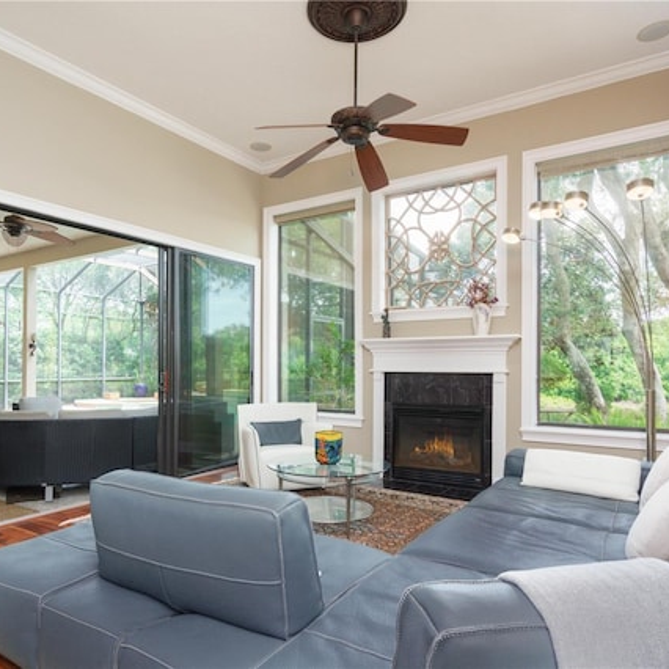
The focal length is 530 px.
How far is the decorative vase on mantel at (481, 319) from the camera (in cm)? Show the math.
Opposite edges: (481, 302), (481, 336)
Actual span ≈ 28.9 cm
Span in pixels = 336 - 302 = 34 px
Depth = focal length * actual span / span in pixels = 530 * 28.9 / 34 = 450.5 cm
